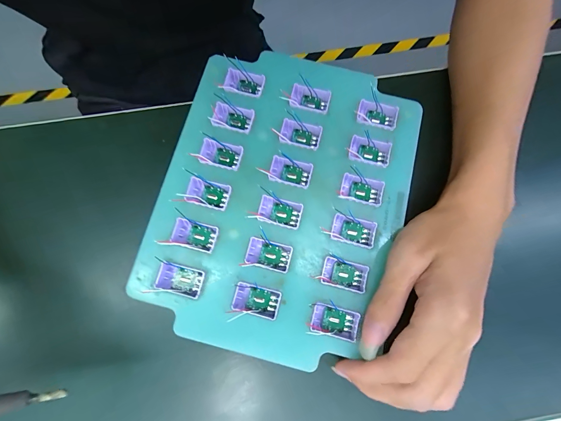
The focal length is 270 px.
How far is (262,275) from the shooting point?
0.626 ft

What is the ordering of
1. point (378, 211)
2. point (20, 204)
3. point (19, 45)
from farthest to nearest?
point (19, 45)
point (20, 204)
point (378, 211)

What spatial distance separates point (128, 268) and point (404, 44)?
1.300m

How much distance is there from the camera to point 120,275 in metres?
0.337

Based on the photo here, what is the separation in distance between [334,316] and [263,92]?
0.182 m

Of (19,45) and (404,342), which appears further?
(19,45)

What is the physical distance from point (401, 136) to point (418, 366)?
15.9 centimetres

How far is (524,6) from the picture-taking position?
8.46 inches

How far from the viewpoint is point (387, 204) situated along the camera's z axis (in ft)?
0.664

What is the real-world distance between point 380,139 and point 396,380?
0.164 meters

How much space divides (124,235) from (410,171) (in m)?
0.332

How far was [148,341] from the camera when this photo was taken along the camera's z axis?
1.067ft

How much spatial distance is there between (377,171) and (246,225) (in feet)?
0.351

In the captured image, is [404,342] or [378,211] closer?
[404,342]

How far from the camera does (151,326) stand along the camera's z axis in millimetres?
331

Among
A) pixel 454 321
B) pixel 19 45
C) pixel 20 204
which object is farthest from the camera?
pixel 19 45

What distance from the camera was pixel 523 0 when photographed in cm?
21.7

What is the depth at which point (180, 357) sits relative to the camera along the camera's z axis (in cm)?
32.2

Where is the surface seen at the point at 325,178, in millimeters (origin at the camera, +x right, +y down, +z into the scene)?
(34, -25, 208)

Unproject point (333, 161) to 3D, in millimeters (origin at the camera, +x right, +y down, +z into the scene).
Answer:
(41, -39, 213)

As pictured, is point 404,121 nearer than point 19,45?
Yes

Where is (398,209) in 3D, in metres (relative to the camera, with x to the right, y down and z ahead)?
(0.088, -0.001, 0.203)

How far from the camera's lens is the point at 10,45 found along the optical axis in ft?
1.608
